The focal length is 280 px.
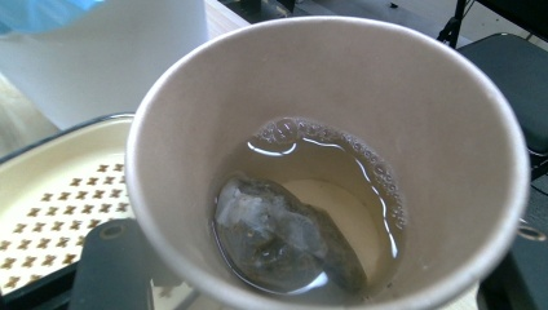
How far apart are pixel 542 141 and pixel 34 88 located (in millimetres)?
940

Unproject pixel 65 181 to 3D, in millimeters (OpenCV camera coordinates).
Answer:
(-143, 18, 191)

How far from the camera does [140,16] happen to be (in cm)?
21.5

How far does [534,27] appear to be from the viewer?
65.9cm

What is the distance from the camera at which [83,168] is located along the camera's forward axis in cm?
19.5

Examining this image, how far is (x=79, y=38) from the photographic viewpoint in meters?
0.202

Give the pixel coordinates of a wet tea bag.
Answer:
(278,235)

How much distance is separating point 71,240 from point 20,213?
4.2 cm

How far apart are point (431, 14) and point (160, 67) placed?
5.095 feet

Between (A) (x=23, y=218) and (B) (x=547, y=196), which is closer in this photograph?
(A) (x=23, y=218)

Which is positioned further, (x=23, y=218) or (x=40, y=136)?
(x=40, y=136)

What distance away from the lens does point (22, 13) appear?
0.573 feet

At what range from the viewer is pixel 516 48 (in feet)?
2.780

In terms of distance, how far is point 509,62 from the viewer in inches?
31.90

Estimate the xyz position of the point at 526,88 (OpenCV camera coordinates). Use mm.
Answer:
(679, -178, 748)

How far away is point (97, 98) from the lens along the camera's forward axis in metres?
0.250

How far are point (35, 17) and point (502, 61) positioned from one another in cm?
105.1

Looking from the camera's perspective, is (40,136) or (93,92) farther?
(40,136)
